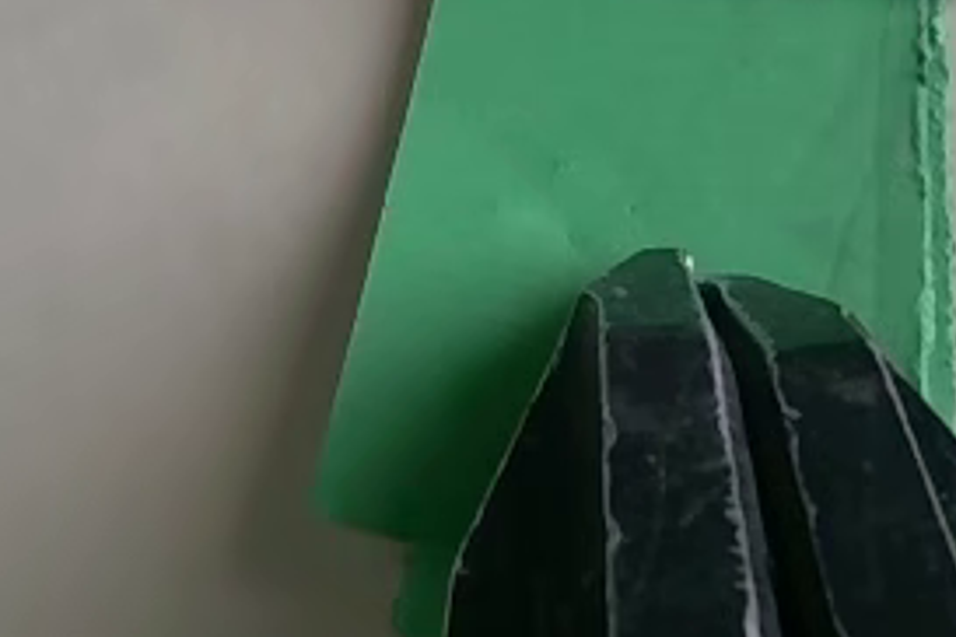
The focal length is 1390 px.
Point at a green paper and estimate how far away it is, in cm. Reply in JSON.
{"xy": [684, 54], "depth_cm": 12.1}
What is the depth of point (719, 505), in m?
0.067
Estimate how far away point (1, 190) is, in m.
0.115
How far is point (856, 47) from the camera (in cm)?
12.1
